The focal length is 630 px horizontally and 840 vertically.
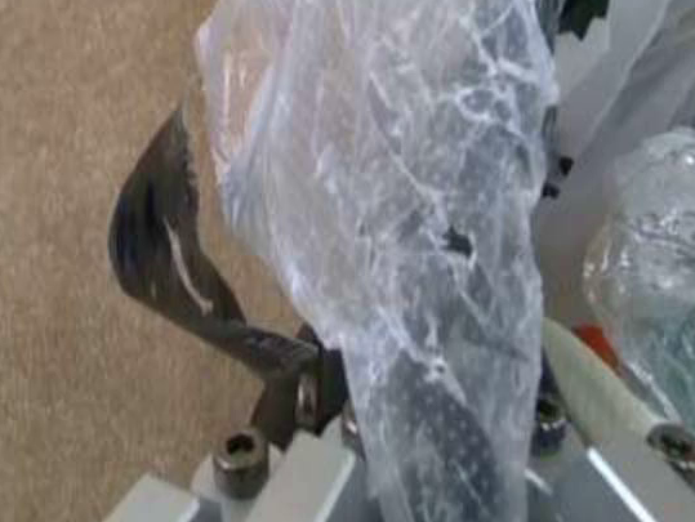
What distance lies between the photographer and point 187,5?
0.569 m

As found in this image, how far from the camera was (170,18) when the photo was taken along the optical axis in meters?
0.561

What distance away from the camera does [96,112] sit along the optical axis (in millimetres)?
512

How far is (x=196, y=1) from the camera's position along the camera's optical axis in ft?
1.876

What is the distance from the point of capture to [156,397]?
17.60 inches

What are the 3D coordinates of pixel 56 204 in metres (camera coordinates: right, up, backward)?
(-0.220, 0.032, -0.478)

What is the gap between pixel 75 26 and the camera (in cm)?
53.6

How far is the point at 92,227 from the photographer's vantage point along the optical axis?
477mm

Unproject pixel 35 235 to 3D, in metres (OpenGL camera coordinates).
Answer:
(-0.230, 0.014, -0.465)

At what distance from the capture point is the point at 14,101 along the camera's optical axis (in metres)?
0.500

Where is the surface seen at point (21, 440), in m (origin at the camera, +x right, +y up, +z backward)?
(-0.216, -0.089, -0.416)

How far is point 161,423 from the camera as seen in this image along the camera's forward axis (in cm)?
44.2
